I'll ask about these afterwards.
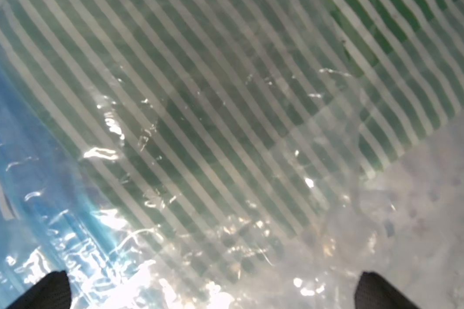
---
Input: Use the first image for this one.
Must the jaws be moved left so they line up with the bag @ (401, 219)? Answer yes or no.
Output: No
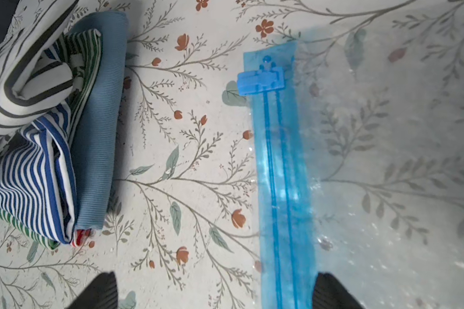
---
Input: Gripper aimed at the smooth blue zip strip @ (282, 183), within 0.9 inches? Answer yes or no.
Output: No
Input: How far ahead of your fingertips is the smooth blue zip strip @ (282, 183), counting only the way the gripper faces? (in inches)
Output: Depth-wise, along the approach, the smooth blue zip strip @ (282, 183) lies in front of the fingers by 3.3 inches.
